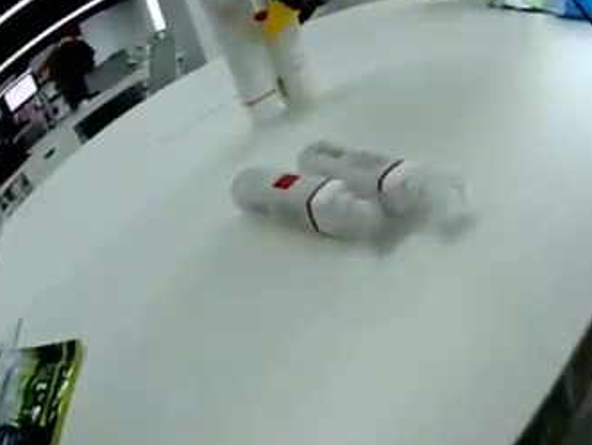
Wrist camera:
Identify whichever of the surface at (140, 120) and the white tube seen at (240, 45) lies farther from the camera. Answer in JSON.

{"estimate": "surface at (140, 120)"}

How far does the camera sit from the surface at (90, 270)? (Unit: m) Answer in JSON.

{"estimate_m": 0.335}

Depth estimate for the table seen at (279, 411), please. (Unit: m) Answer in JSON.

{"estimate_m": 0.154}

